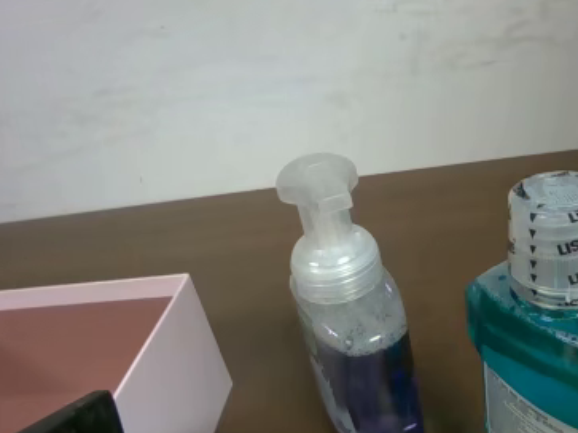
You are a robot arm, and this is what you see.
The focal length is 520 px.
deeper of the spot at [569, 29] and the spot at [284, 406] - The spot at [569, 29]
range to the spot at [475, 343] - 0.19 m
farther target (the spot at [456, 339], the spot at [148, 204]) - The spot at [148, 204]
distance the spot at [284, 406] to the spot at [456, 339] - 0.12 m
the spot at [438, 62] camera range - 0.55 m
the spot at [389, 215] observed depth - 0.52 m
true distance the spot at [148, 204] to the spot at [569, 29] - 0.54 m
